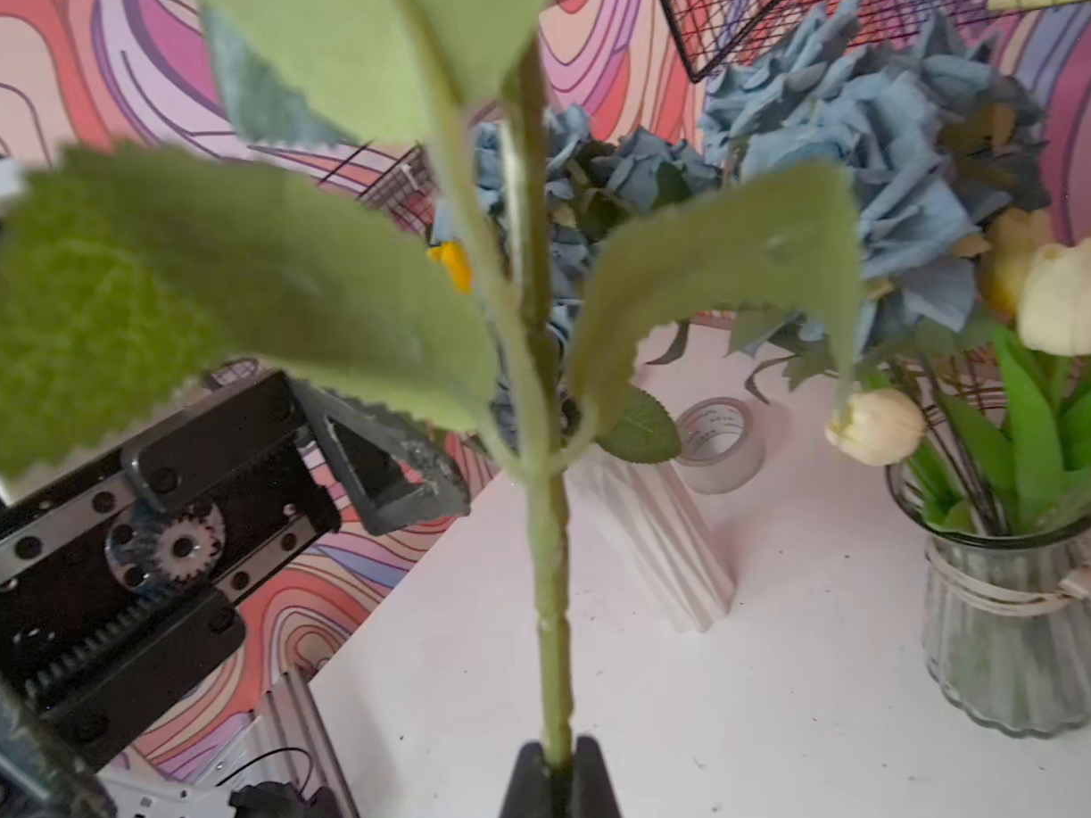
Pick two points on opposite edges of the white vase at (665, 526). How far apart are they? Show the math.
Physical size ≈ 7.3 cm
Opposite edges: (625, 558), (694, 503)
Size in the image = √((694 − 625)² + (558 − 503)²) = 88 px
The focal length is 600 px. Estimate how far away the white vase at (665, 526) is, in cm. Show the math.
Depth = focal length × physical size ÷ size in the image = 600 × 7.3 ÷ 88 = 49.8 cm
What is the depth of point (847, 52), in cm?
25.0
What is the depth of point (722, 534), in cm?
62.6
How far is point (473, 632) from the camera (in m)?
0.705
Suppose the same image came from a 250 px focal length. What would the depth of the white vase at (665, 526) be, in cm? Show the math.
Depth = focal length × physical size ÷ size in the image = 250 × 7.3 ÷ 88 = 20.7 cm
